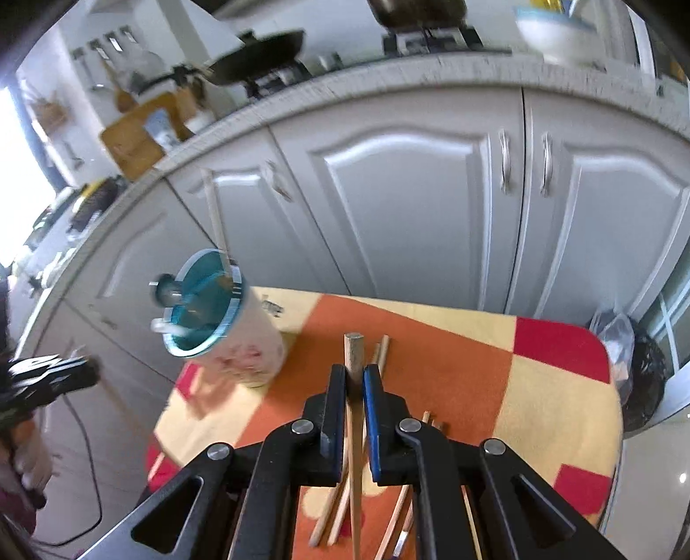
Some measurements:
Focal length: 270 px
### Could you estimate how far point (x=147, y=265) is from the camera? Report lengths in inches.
25.4 inches

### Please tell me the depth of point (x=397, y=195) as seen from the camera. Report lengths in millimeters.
490 millimeters

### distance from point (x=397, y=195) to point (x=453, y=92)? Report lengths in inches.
9.0 inches

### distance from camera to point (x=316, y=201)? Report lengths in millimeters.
572 millimeters

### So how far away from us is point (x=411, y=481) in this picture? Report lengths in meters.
0.059 meters

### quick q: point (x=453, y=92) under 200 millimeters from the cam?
no

